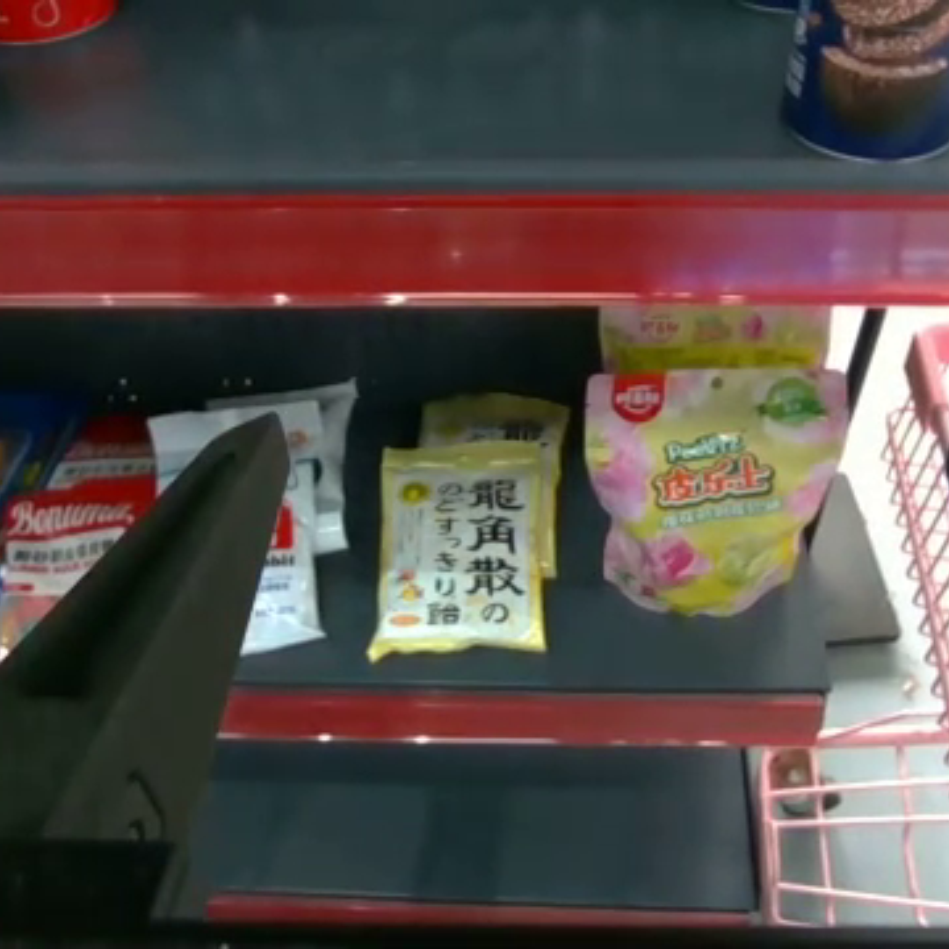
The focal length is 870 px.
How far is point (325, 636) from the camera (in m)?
0.67
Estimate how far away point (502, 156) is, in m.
0.31
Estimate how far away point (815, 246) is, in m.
0.30
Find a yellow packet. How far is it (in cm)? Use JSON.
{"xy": [460, 597], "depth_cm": 67.0}
